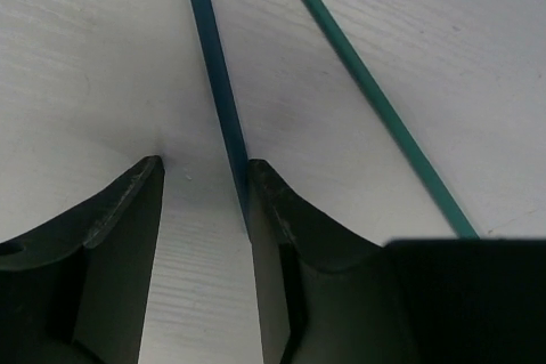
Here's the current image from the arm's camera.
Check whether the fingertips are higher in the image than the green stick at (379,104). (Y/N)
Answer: N
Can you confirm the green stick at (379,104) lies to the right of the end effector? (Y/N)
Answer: Y
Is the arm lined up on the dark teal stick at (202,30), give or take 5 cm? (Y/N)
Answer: Y
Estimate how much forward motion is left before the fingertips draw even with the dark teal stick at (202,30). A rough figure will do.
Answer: 1 in
